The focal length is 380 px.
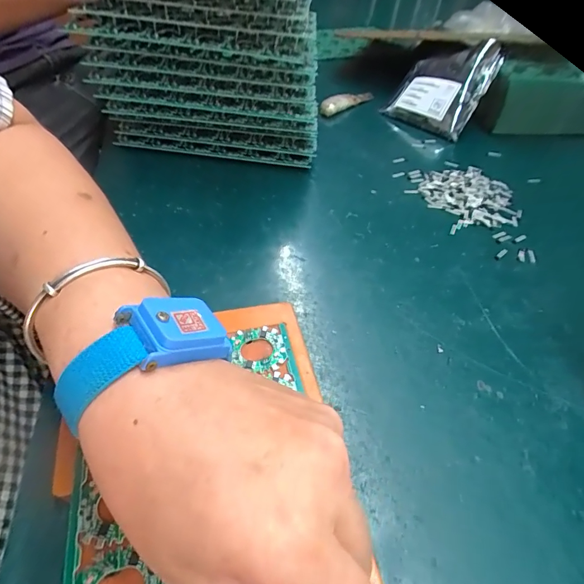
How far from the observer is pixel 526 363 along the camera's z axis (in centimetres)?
26.3

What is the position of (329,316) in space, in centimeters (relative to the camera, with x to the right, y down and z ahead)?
(2.8, 1.8, 27.8)

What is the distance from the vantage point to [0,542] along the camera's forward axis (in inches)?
9.02

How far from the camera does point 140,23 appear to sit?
1.078ft

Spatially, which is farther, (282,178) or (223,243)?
(282,178)

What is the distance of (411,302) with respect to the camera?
0.964 feet

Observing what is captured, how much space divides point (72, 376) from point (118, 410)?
0.03m

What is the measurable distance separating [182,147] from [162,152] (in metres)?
0.02

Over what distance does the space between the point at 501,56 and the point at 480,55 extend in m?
0.03

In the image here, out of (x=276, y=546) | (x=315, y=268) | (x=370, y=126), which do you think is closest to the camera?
(x=276, y=546)

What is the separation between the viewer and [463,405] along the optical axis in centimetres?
24.0

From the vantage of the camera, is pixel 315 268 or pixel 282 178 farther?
pixel 282 178

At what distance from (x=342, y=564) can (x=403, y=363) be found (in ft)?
0.54

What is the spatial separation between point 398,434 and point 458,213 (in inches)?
9.46

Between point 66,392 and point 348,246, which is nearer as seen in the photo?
point 66,392

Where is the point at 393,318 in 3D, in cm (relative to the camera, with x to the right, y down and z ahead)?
(7.5, 2.0, 28.1)

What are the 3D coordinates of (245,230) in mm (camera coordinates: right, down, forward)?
(-41, -54, 332)

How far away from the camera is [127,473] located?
0.378 feet

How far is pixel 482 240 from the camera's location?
0.35 m

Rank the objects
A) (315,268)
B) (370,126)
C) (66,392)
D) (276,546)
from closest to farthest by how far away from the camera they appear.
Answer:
(276,546) < (66,392) < (315,268) < (370,126)

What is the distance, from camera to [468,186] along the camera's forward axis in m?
0.40

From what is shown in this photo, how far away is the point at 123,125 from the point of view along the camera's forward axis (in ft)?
1.25
